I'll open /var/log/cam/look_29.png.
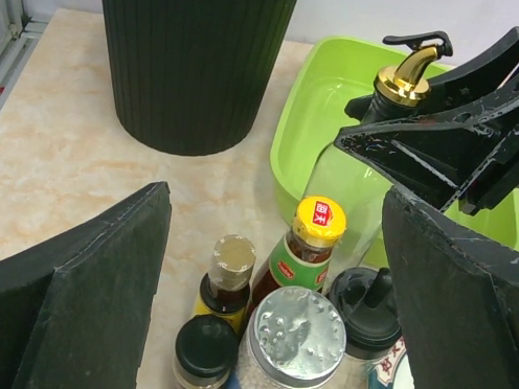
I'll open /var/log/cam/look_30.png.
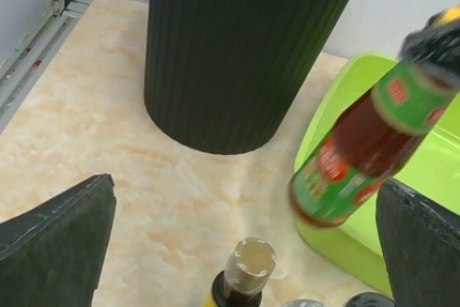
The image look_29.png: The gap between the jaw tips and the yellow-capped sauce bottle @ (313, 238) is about 0.134 meters.
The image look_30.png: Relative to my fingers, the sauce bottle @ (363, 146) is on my right.
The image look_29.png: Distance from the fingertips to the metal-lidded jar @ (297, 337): 0.150 meters.
